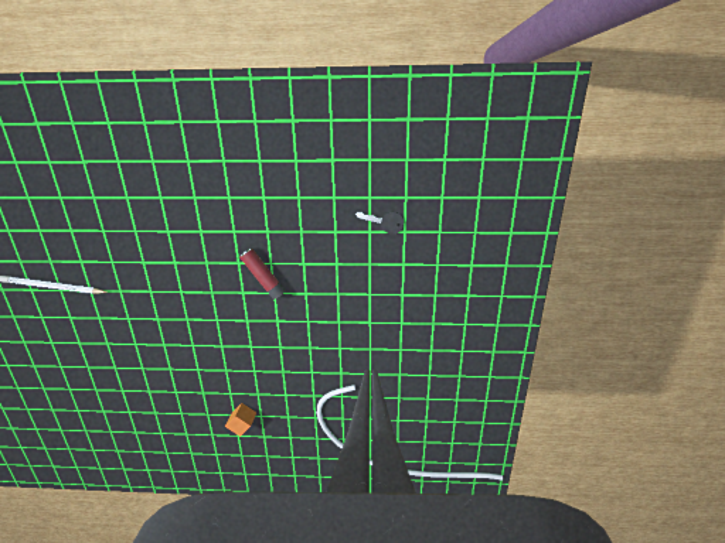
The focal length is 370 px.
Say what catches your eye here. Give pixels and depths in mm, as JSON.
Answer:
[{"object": "battery", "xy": [262, 273], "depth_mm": 431}, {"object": "cube", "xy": [241, 419], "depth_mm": 508}, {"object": "pencil", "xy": [48, 284], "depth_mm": 463}, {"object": "key", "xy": [385, 221], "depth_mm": 414}]

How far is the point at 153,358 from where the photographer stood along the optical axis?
507 mm

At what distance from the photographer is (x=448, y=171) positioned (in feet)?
1.290

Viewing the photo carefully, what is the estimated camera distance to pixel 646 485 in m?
1.757

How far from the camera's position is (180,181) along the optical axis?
412mm

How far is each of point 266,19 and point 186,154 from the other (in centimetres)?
96.7

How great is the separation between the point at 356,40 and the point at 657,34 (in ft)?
2.925

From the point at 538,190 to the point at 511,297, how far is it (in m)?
0.130

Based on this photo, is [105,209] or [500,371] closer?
[105,209]

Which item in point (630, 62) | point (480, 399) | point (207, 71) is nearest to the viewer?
point (207, 71)

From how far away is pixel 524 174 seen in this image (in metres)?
0.390

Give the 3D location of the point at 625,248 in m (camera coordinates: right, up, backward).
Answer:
(0.951, 0.085, -1.327)

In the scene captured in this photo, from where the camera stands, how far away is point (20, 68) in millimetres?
1205

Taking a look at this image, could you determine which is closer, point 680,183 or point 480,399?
point 480,399

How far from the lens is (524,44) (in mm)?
814

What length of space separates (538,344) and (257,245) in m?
1.394

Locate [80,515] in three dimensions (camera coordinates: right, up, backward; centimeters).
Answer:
(-158.8, -137.3, -206.1)

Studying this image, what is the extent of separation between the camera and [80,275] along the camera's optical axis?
0.464 meters
